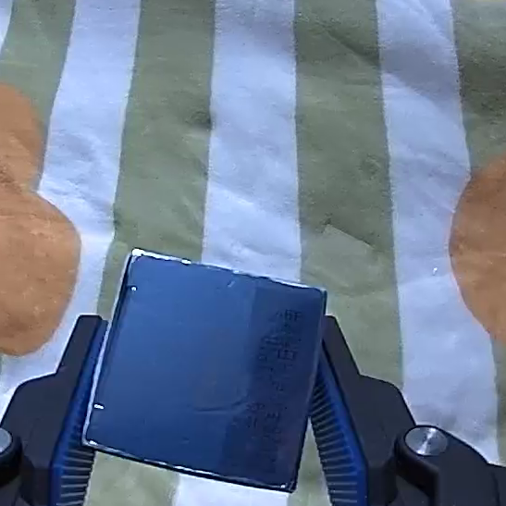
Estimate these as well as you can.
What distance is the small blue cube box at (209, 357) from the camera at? 3.7 inches
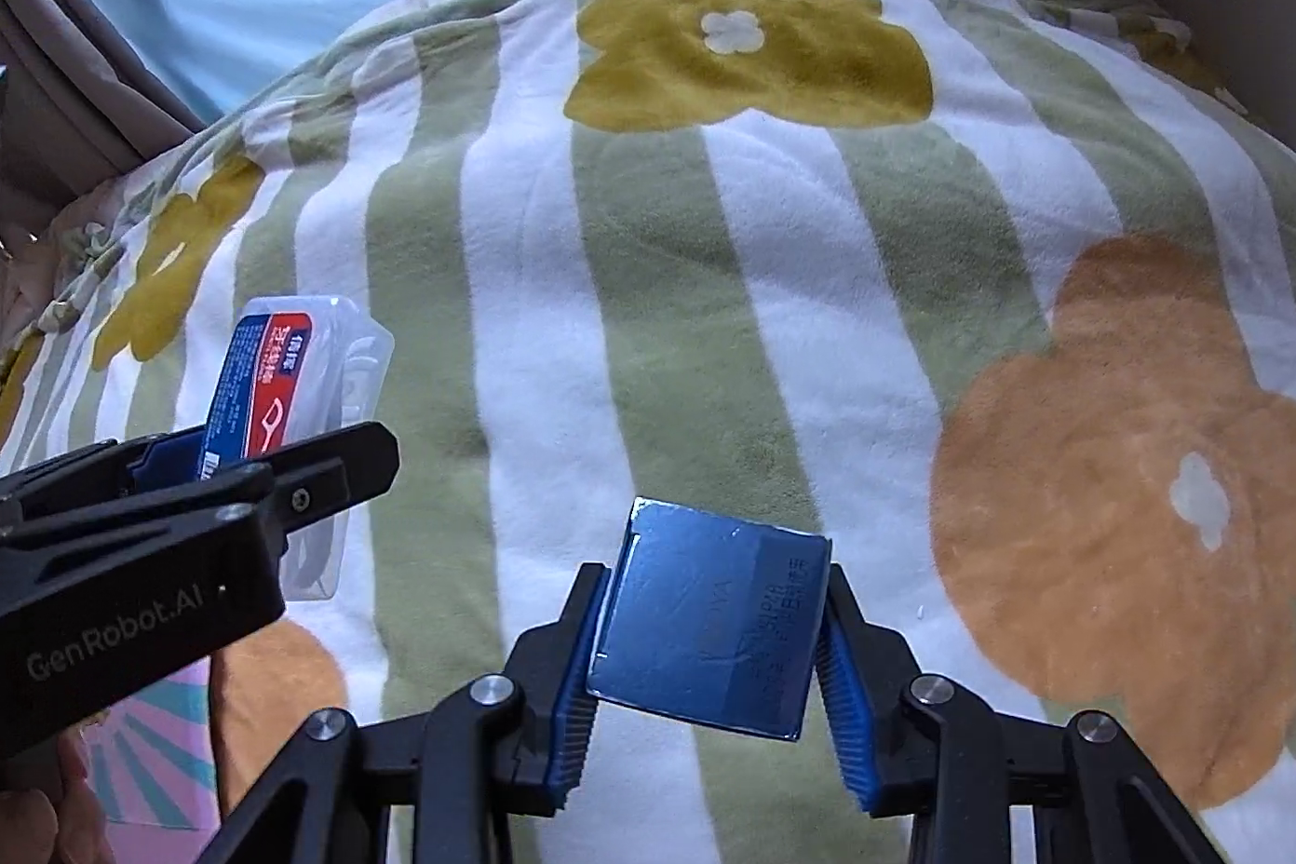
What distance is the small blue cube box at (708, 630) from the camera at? 3.6 inches
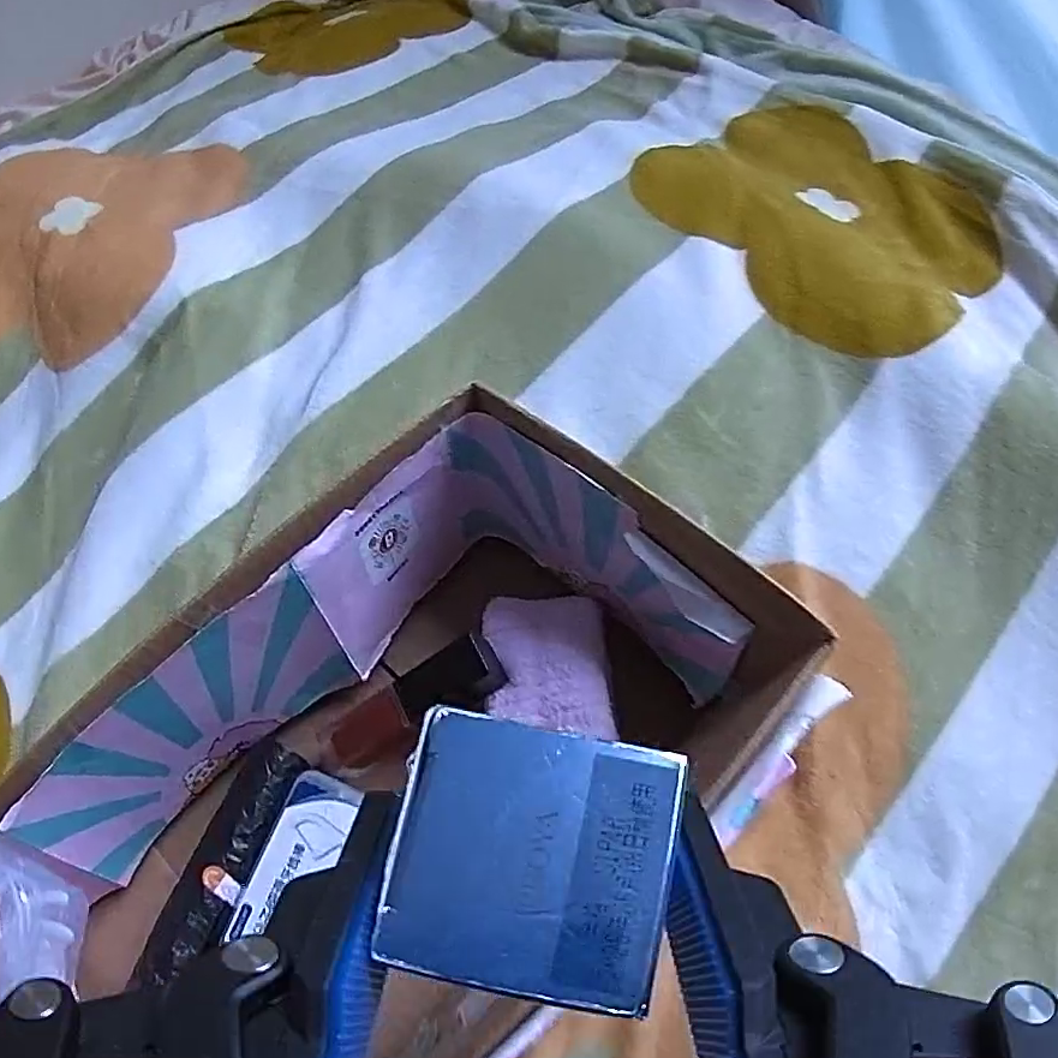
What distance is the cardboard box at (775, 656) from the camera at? 9.7 inches
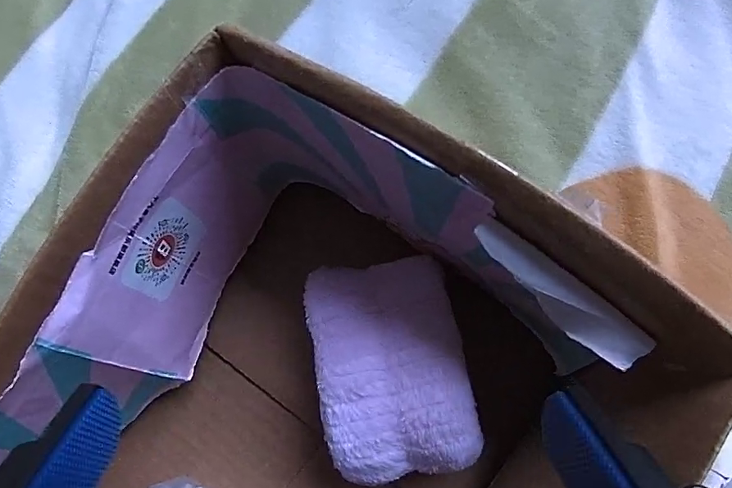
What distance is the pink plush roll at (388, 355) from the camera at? 6.3 inches
